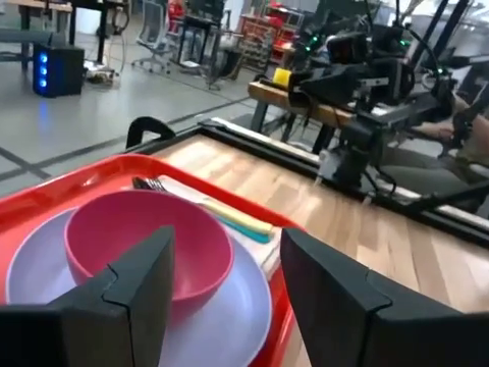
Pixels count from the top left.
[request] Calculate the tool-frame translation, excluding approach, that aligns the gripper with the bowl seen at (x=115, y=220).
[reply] left 10.0 centimetres, down 9.2 centimetres
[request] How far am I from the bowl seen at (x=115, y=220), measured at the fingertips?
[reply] 24.9 centimetres
